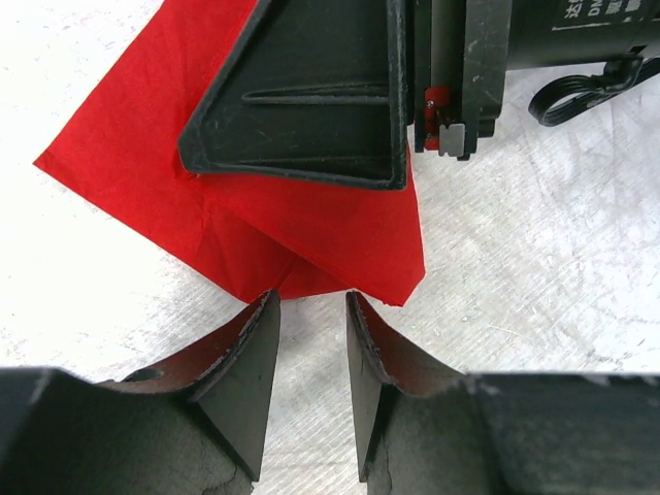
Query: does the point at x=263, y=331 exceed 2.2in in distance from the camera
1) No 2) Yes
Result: 2
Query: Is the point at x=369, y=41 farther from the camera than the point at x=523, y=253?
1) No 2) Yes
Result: 1
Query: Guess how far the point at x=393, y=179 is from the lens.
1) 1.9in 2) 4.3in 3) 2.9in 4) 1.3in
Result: 2
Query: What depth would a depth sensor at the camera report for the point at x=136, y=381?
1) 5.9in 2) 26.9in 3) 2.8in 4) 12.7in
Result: 3
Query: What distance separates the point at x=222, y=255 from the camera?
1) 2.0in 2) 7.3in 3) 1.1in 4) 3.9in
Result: 2
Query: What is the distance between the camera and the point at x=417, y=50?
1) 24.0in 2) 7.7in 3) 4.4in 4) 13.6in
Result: 3
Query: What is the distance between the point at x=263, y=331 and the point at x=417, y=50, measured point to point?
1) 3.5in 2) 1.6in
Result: 1
